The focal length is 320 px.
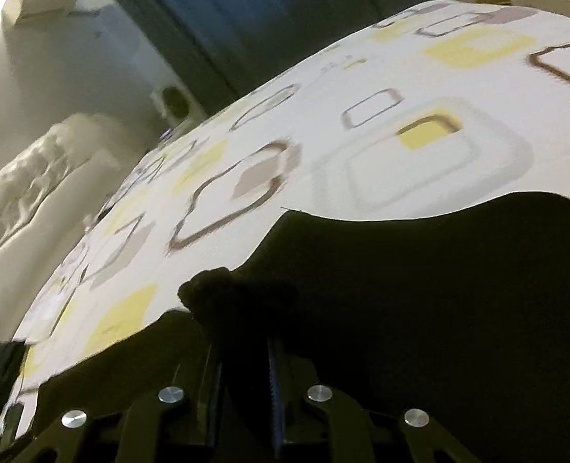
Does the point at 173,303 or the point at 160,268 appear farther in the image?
the point at 160,268

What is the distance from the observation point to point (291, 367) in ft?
0.288

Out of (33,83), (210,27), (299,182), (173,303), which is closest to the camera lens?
(173,303)

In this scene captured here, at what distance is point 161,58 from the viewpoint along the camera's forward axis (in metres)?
2.681

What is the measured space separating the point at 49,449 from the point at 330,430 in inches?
2.64

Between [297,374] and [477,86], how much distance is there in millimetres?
475

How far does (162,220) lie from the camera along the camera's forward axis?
683 mm

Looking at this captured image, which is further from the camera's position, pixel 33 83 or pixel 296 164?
pixel 33 83

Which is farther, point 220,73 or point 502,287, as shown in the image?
point 220,73

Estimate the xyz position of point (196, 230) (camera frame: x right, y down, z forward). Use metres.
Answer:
(-0.150, -0.002, 0.521)

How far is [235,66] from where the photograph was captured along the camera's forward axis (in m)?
2.755

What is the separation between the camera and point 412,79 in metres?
0.511

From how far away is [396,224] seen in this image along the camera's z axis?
25.2 cm

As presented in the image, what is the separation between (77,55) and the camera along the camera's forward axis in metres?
2.004

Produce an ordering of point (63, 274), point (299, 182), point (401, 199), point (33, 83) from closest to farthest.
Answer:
point (401, 199), point (299, 182), point (63, 274), point (33, 83)

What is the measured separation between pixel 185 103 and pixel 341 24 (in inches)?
65.17

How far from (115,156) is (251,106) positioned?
97.6 cm

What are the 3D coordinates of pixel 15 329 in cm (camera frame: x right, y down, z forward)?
(-97.2, 34.5, 78.9)

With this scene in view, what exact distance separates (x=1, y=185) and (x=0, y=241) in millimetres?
312

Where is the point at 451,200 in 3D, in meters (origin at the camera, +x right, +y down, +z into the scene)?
(0.150, -0.030, 0.254)

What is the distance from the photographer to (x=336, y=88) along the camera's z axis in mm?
715

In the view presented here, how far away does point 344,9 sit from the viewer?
7.701ft

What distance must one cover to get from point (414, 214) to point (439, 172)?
0.063 m
